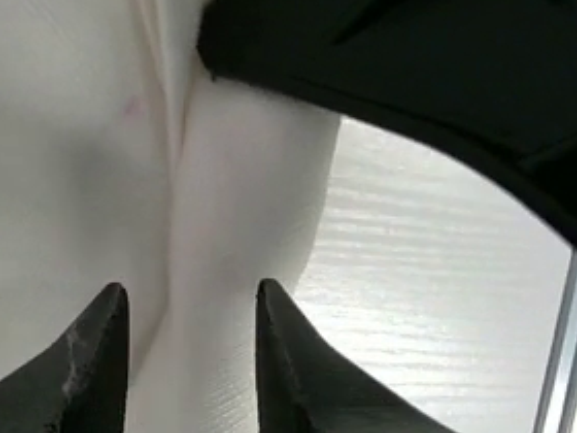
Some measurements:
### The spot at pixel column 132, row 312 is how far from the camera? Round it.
0.19 metres

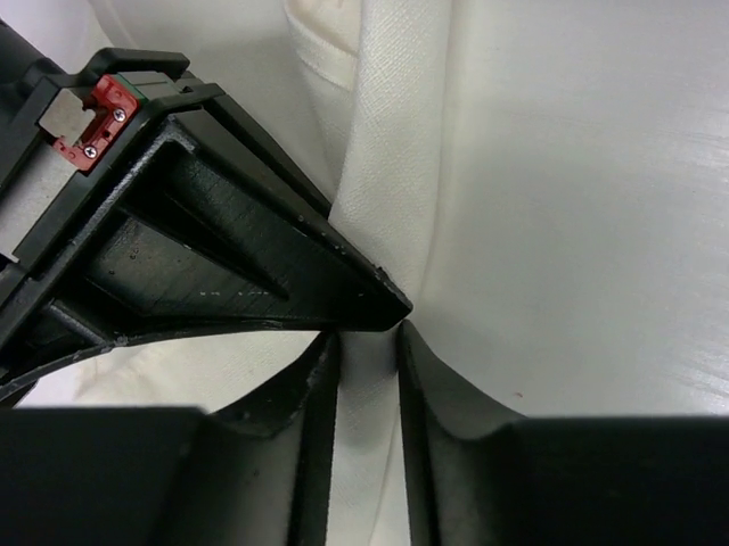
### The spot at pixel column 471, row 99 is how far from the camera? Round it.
0.13 metres

